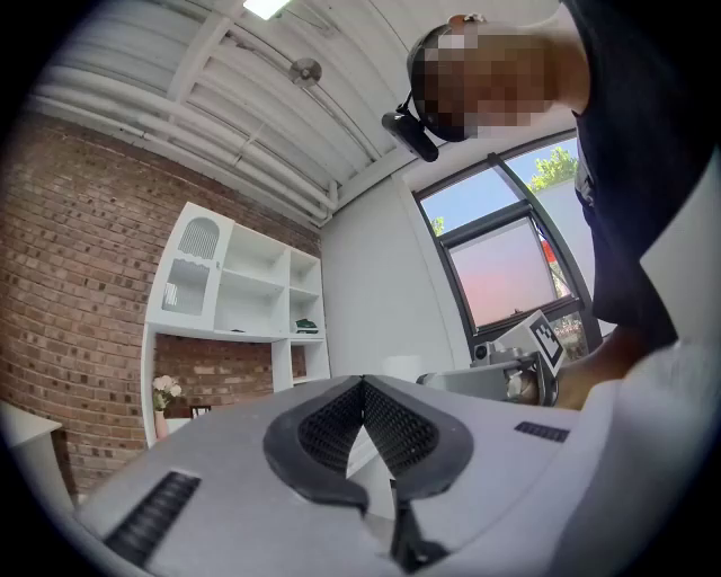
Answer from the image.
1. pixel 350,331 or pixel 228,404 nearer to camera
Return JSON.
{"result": "pixel 228,404"}
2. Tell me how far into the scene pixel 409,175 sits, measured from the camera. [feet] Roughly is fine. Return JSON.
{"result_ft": 5}
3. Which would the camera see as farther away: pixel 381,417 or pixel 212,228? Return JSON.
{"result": "pixel 212,228"}
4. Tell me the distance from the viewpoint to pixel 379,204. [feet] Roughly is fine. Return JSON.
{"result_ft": 5}
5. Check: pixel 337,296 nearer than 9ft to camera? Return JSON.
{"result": true}
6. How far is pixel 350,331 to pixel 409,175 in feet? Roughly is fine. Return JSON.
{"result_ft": 5}
